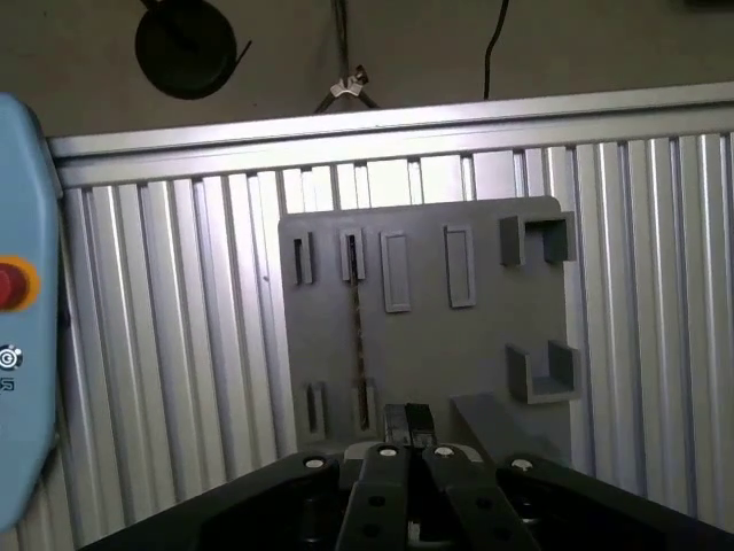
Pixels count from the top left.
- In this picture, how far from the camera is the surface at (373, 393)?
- 33.4 centimetres.
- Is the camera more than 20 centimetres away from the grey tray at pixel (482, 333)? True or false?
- True.
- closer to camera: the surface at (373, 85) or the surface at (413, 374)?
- The surface at (413, 374).
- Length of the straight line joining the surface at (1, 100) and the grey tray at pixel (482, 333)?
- 35.5 centimetres.
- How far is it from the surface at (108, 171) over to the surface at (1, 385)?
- 16.0 centimetres.
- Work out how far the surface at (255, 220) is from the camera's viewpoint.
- 33.1 centimetres.
